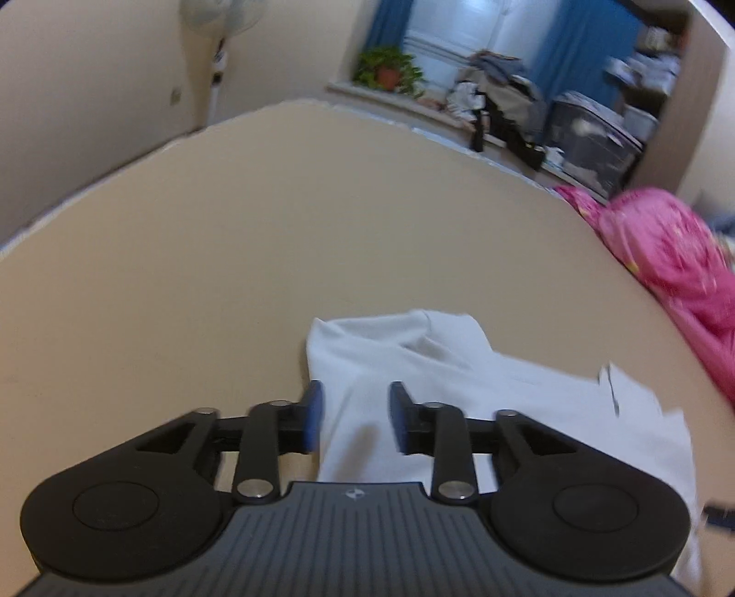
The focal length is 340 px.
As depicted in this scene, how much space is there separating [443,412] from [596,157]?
2256 mm

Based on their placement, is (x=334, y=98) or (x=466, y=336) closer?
(x=466, y=336)

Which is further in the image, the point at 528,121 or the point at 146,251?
the point at 528,121

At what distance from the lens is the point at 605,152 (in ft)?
4.999

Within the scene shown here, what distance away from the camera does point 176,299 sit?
258 millimetres

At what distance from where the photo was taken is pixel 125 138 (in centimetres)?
125.4

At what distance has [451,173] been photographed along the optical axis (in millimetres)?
820

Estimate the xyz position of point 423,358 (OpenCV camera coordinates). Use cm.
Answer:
(4.8, 3.9, 25.0)

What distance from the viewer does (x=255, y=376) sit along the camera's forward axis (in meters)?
0.230

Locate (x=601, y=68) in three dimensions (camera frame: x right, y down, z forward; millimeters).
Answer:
(1806, -1773, 1577)

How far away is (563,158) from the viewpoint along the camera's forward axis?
5.550ft

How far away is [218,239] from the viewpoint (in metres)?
0.336

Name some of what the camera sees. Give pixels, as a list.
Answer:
- curtains (584, 51)

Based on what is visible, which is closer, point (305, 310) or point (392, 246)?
point (305, 310)

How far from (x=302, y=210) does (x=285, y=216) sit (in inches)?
1.37

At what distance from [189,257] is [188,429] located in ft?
0.852

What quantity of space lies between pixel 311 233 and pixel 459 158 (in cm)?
84.9

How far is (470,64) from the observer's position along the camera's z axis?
5.541 ft
